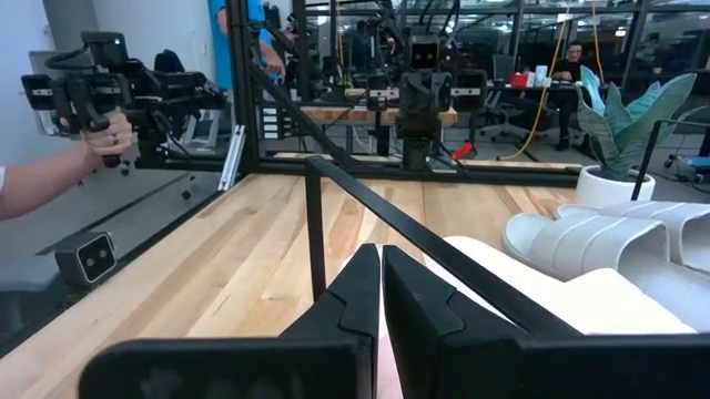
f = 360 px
Which of these two is further from the camera: the spot at <545, 95>, the spot at <598, 136>?
Answer:
The spot at <545, 95> is deeper.
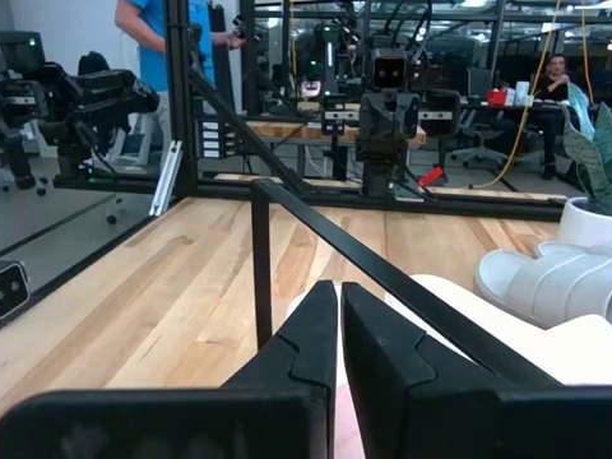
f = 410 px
Which of these two is further from the camera: the spot at <102, 92>, the spot at <80, 427>?
Answer:
The spot at <102, 92> is deeper.
